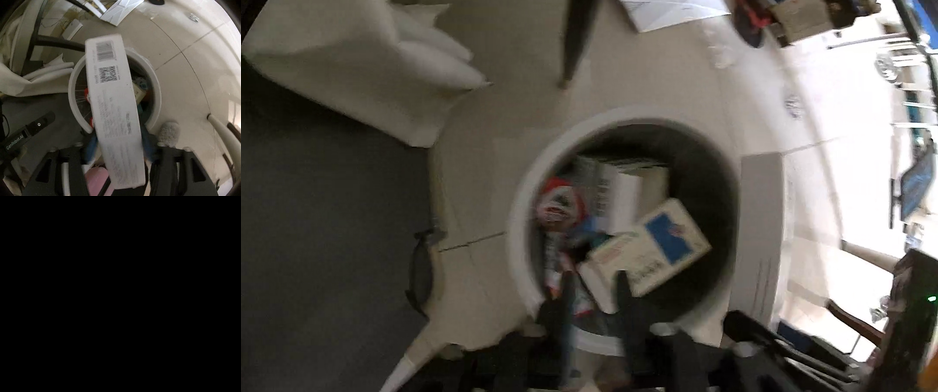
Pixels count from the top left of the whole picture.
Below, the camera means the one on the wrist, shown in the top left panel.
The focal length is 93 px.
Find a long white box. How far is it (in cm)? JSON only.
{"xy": [114, 96], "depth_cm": 8.6}
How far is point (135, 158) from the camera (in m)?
0.090
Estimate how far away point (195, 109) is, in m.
0.349
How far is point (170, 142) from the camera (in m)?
0.378
